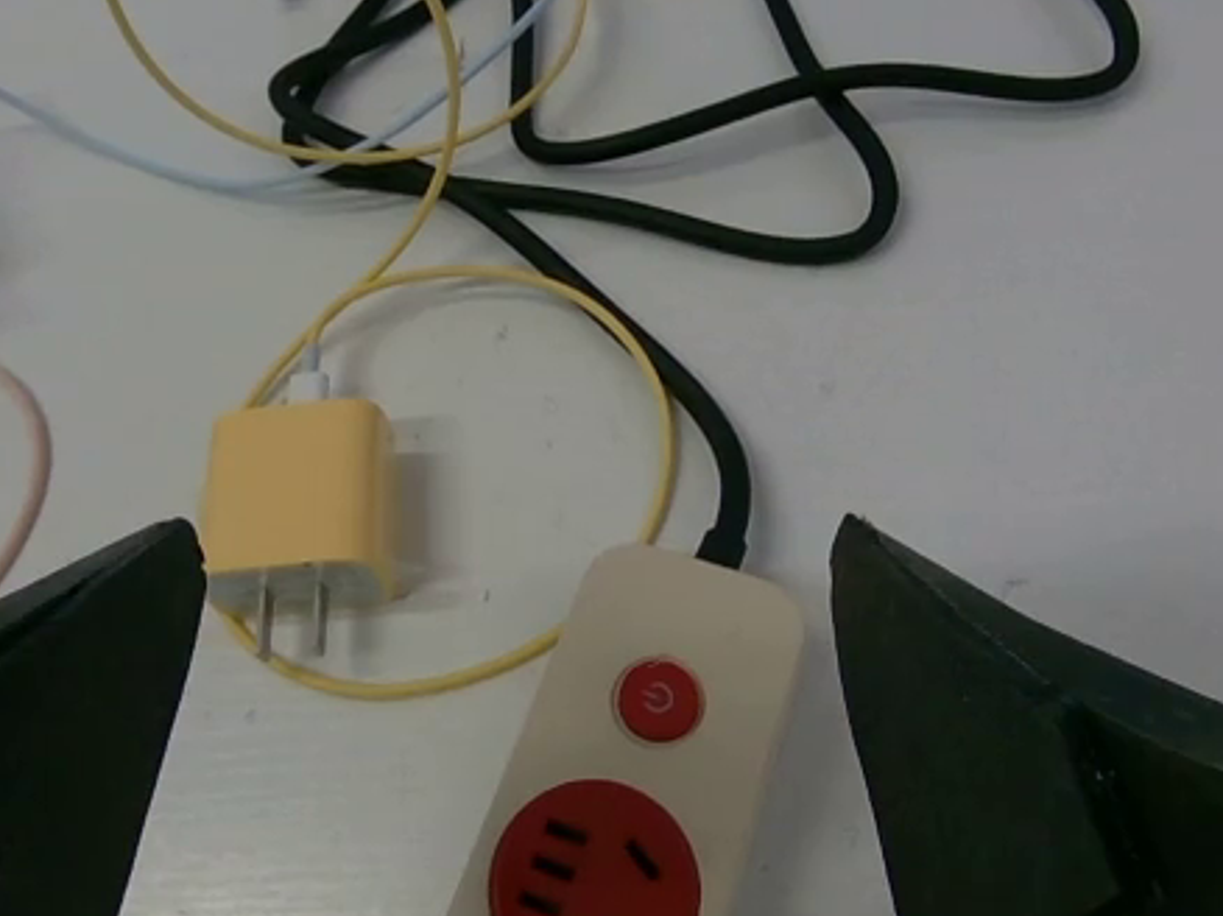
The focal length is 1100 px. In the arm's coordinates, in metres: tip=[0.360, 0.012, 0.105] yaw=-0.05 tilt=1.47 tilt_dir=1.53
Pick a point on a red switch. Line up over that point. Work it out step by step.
Red switch: pixel (657, 699)
Going straight down, the gripper lands at: (569, 722)
Error right in the picture ≈ 0.016 m
Error up in the picture ≈ 0.003 m
Picture right, in the arm's axes = (cos(yaw), sin(yaw)) = (cos(-0.05), sin(-0.05)) = (0.999, -0.050)
Picture up, in the arm's axes = (-sin(yaw), cos(yaw)) = (0.050, 0.999)
Move = error right * picture right + error up * picture up = 0.016 * (0.999, -0.050) + 0.003 * (0.050, 0.999) = (0.016, 0.002) m
Target = tip + move = (0.360, 0.012) + (0.016, 0.002) = (0.376, 0.014) m
Length of the move = sqrt(0.016^2 + 0.002^2) = 0.016 m
Lined up before the move (within 0.02 m)? 0.016 < 0.02, so yes
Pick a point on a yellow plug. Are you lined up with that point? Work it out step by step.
Yellow plug: pixel (297, 504)
Going straight down, the gripper lands at: (569, 722)
Error right in the picture ≈ -0.061 m
Error up in the picture ≈ 0.051 m
Picture right, in the arm's axes = (cos(yaw), sin(yaw)) = (cos(-0.05), sin(-0.05)) = (0.999, -0.050)
Picture up, in the arm's axes = (-sin(yaw), cos(yaw)) = (0.050, 0.999)
Move = error right * picture right + error up * picture up = -0.061 * (0.999, -0.050) + 0.051 * (0.050, 0.999) = (-0.058, 0.054) m
Target = tip + move = (0.360, 0.012) + (-0.058, 0.054) = (0.302, 0.066) m
Length of the move = sqrt((-0.058)^2 + 0.054^2) = 0.079 m
Lined up (within 0.02 m)? 0.079 >= 0.02, so no
